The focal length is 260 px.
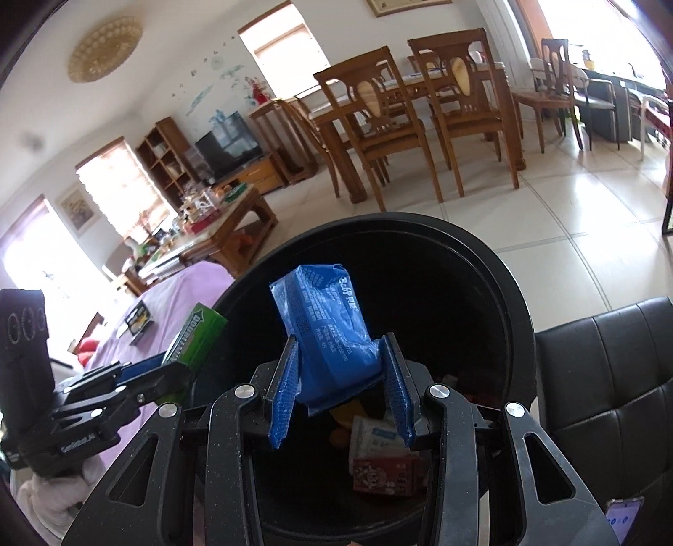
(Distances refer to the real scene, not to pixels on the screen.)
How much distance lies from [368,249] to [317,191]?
8.203 ft

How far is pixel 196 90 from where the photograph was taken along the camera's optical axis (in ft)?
8.74

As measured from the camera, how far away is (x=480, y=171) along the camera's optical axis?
1.60 meters

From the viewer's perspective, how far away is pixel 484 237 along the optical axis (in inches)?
46.36

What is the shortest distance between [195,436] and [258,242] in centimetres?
221.3

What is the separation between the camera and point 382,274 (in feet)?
0.85

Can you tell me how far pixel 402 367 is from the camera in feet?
0.31

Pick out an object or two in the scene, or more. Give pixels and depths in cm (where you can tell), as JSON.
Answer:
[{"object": "pale carton", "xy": [379, 437]}, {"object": "blue wrapped pack", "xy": [332, 332], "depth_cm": 12.4}]

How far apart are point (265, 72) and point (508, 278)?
3846 mm

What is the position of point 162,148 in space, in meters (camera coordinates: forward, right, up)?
(3.117, -2.838, 2.173)

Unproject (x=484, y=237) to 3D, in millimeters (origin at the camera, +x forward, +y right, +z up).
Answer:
(1182, 764, 230)

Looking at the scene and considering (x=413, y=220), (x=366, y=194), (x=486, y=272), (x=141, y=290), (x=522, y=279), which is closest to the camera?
(x=486, y=272)

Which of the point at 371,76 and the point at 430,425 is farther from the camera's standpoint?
the point at 371,76

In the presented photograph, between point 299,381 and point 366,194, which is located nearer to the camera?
point 299,381

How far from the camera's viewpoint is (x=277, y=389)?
86mm

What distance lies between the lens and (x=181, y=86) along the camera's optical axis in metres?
2.59

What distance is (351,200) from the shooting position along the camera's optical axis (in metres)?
2.02

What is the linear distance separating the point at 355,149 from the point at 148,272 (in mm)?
2245
